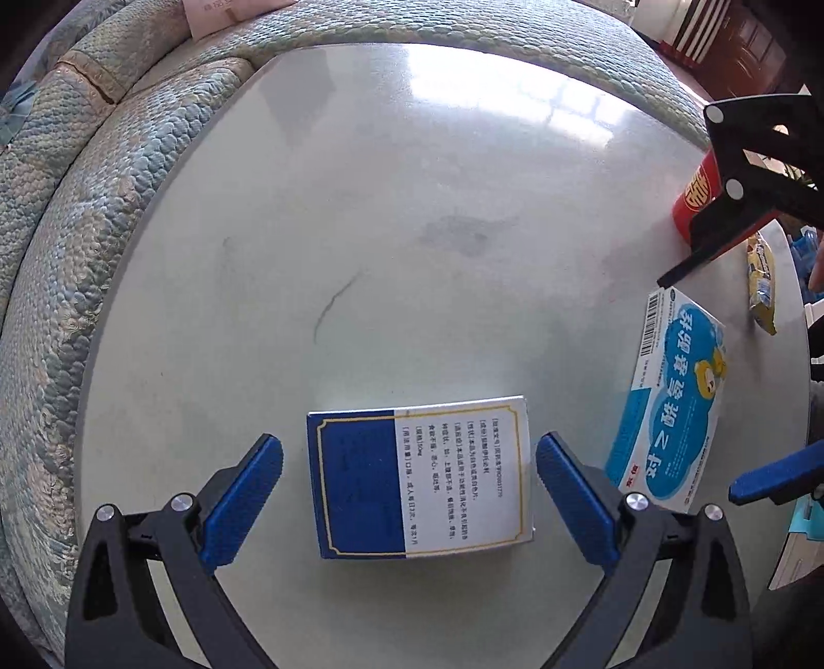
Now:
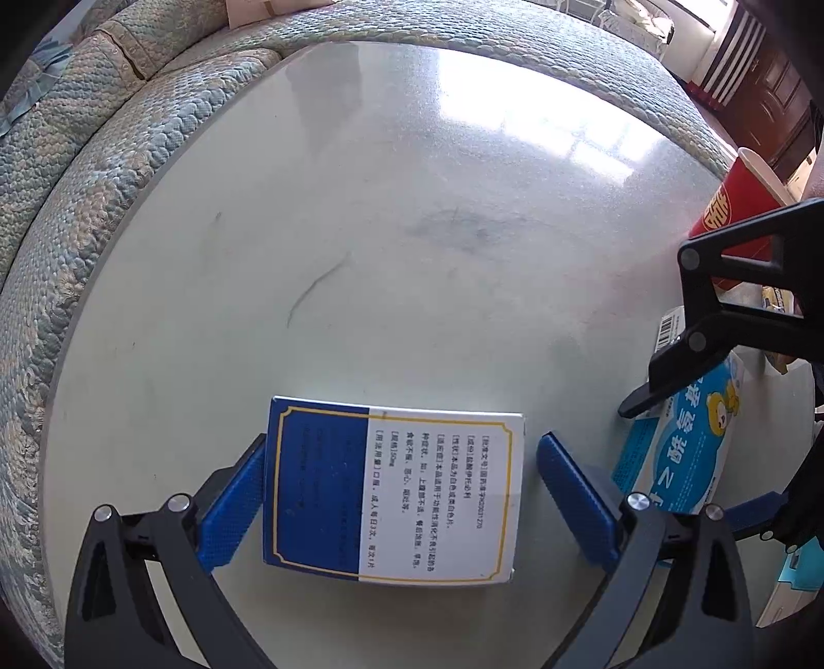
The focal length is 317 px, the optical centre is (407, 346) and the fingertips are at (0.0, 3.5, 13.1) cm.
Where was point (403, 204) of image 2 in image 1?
[404, 214]
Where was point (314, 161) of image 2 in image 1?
[309, 176]
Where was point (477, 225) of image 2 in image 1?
[474, 227]
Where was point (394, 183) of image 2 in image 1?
[391, 193]
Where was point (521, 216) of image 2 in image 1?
[514, 213]
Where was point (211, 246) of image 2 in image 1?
[223, 271]
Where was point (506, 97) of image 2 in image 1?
[484, 87]
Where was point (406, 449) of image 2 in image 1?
[430, 440]
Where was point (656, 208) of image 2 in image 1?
[639, 187]
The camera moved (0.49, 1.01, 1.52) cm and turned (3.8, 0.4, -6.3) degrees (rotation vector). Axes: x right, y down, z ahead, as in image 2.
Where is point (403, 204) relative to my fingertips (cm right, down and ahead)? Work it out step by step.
In image 1: (404, 214)
Lens distortion: small
Without the rotation = (404, 214) rotated by (-3.8, -0.4, 6.3) degrees = (415, 238)
Disparity in y = 238 - 204 = 34 px
Pixels from centre = 238 - 346 = -108 px
Depth = (focal length * move down - pixels from centre * move ahead) / disparity = (317 * 1.01 - (-108) * 1.52) / 34 = (320.17 - (-164.16)) / 34 = 484.33 / 34 = 14.2 cm
Right of the camera ~ -0.2 cm
Down from the camera ~ -6.9 cm
From the fingertips = (right, down, depth) - fingertips = (-0.2, -6.9, 14.2) - (0.0, 3.5, 13.1) = (-0.2, -10.4, 1.1) cm
Is that point where the fingertips would close? no
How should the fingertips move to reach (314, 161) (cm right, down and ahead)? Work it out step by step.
In image 1: (309, 176)
Lens distortion: too large to triangulate
Depth ~ 15.3 cm
Right of the camera ~ -5.3 cm
Down from the camera ~ -10.5 cm
From the fingertips = (right, down, depth) - fingertips = (-5.3, -10.5, 15.3) - (0.0, 3.5, 13.1) = (-5.3, -14.0, 2.2) cm
Is that point where the fingertips would close? no
